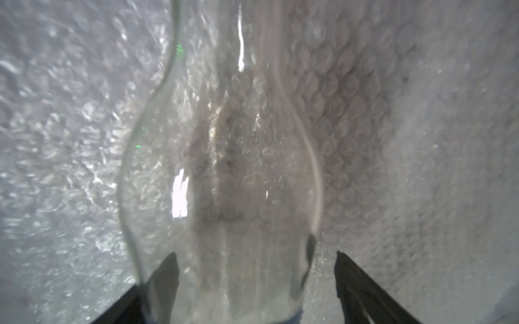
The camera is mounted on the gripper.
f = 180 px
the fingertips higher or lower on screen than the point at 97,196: lower
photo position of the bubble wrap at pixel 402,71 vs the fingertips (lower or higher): higher
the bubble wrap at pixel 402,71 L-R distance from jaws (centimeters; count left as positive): -7
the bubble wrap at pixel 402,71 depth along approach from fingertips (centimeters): 4
